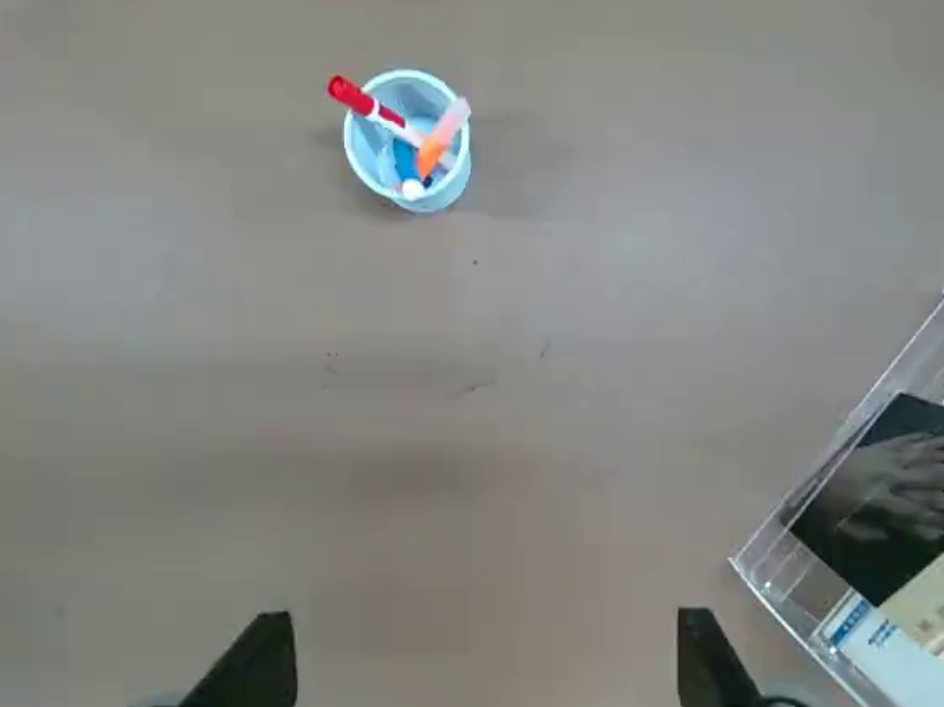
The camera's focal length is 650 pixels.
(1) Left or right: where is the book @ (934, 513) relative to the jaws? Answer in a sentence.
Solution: In this image, the book @ (934, 513) sits on the gripper's right.
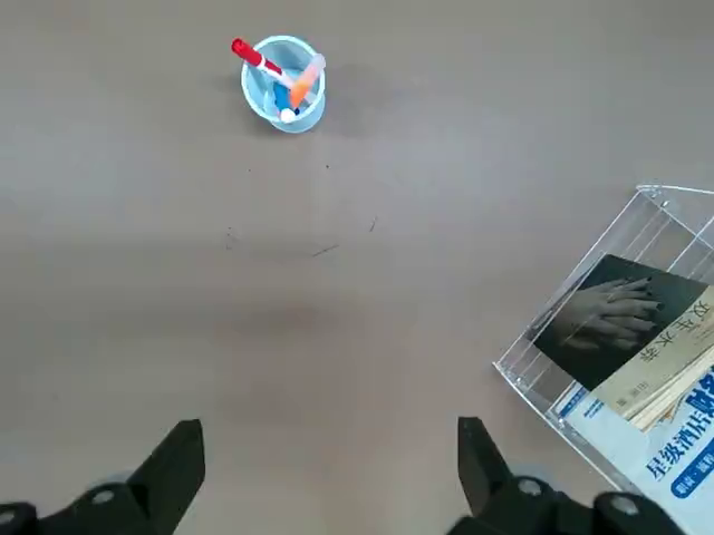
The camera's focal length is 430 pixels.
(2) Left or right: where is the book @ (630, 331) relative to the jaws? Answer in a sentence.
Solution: In this image, the book @ (630, 331) sits on the gripper's right.
